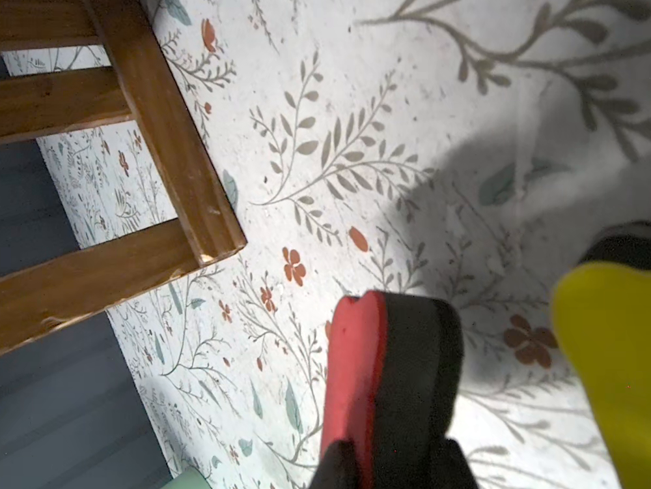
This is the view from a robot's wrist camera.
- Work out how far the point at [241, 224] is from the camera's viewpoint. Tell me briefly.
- Looks like 8.5 in.
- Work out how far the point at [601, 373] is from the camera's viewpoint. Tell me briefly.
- Looks like 2.9 in.
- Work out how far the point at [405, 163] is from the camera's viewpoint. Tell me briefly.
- Looks like 4.8 in.
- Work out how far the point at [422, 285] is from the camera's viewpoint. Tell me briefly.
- Looks like 5.1 in.
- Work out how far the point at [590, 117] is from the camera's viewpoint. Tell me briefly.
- Looks like 3.1 in.
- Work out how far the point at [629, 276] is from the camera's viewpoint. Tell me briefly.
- Looks like 2.5 in.
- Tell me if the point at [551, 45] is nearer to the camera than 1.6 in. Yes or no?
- No.
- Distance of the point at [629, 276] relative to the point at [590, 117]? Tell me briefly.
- About 1.2 in apart.
